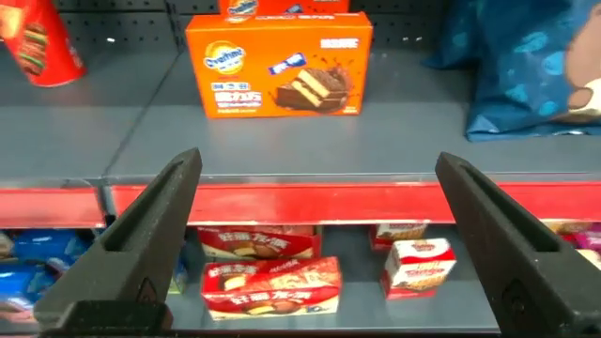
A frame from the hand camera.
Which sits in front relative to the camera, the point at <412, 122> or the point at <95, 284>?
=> the point at <95, 284>
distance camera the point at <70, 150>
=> 316 mm
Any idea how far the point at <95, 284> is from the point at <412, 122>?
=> 353 mm
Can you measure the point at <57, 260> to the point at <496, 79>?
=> 724 mm
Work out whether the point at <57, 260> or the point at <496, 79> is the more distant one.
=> the point at <57, 260>
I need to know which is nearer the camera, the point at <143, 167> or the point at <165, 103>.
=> the point at <143, 167>
